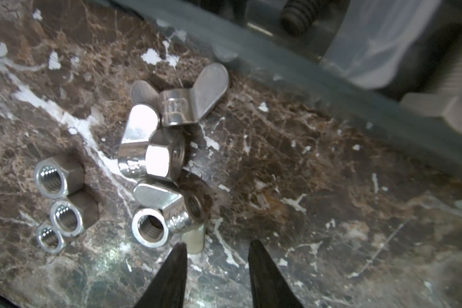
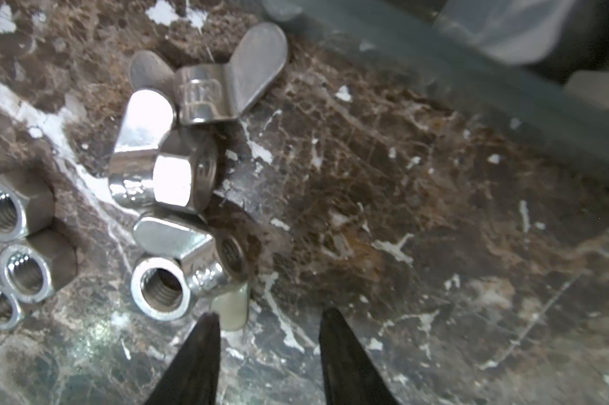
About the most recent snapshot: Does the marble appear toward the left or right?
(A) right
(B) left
(A)
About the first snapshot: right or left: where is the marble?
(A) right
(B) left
(A)
